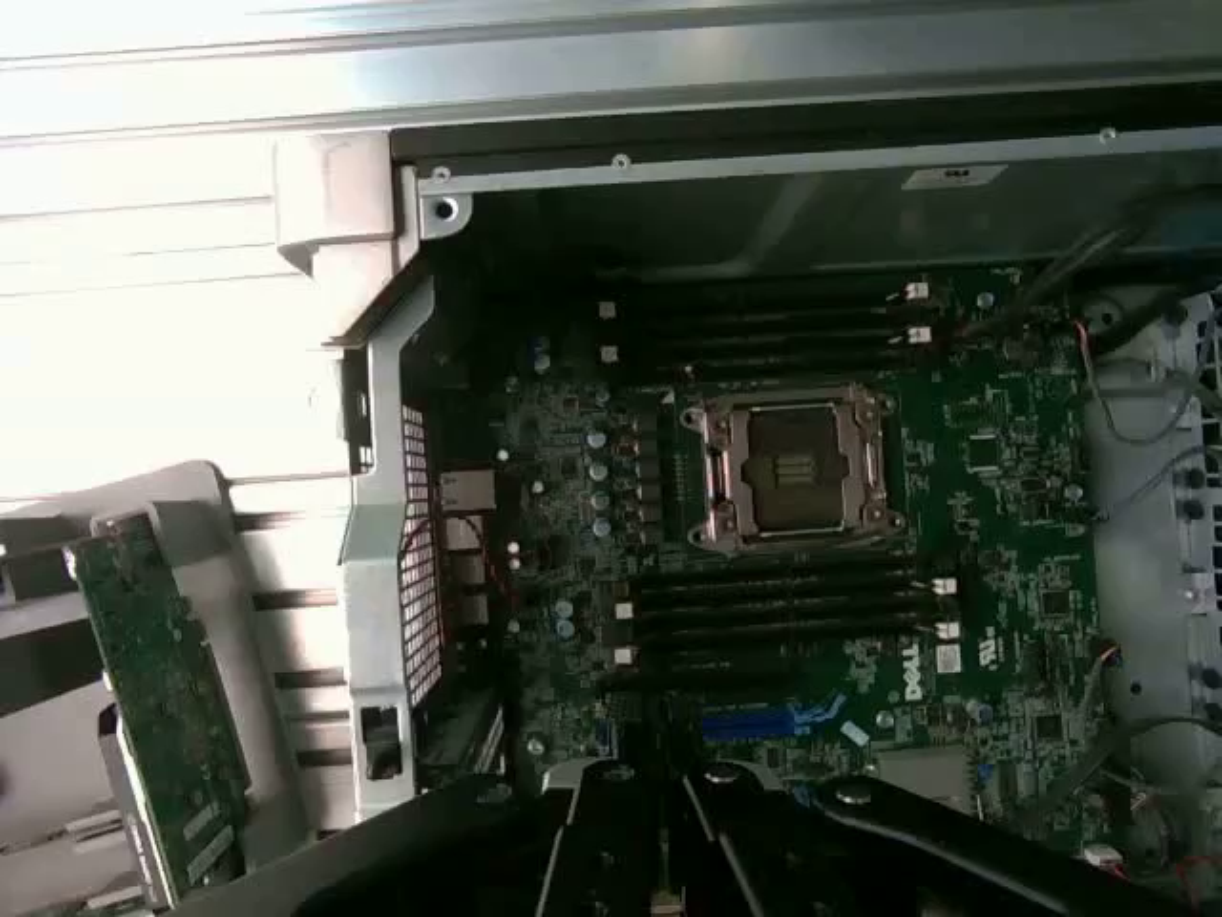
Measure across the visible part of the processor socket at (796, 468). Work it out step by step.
Actual span ≈ 8.3 cm
Opposite edges: (705, 476), (880, 461)
Apparent span = √((880 - 705)² + (476 - 461)²) = 176 px
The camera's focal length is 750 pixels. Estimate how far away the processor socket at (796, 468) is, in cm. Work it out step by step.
Depth = focal length × actual span / apparent span = 750 × 8.3 / 176 = 35.4 cm
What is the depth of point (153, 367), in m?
0.37
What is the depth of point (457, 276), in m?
0.25
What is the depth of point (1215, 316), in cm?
36.0
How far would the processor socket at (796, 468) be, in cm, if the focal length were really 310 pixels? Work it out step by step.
Depth = focal length × actual span / apparent span = 310 × 8.3 / 176 = 14.6 cm
